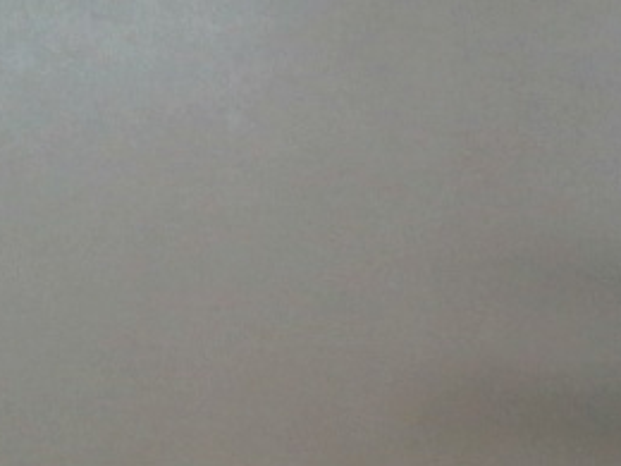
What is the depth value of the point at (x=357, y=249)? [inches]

24.8 inches

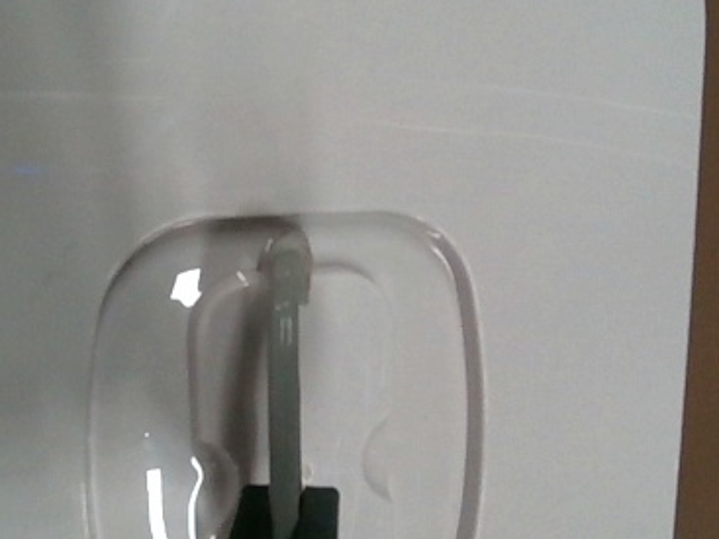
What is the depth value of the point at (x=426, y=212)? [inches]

7.6 inches

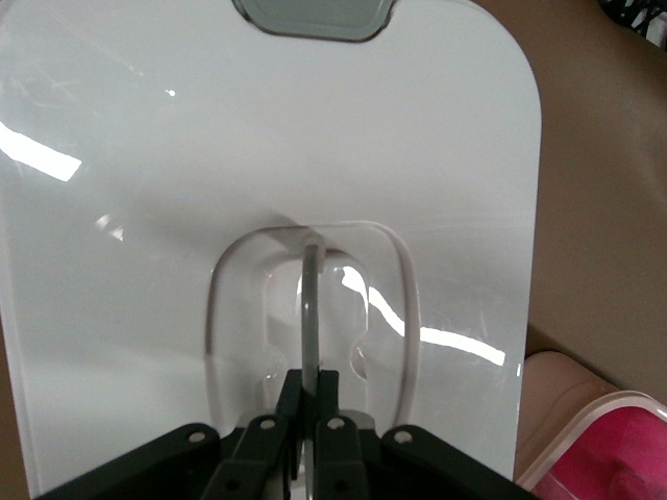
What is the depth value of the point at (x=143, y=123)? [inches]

6.1 inches

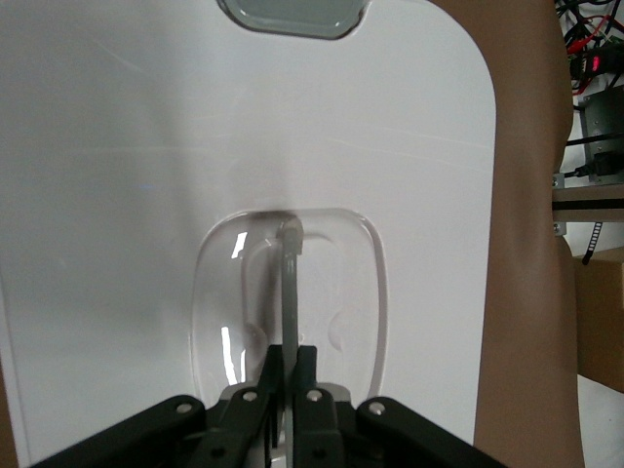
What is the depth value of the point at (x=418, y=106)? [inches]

7.6 inches

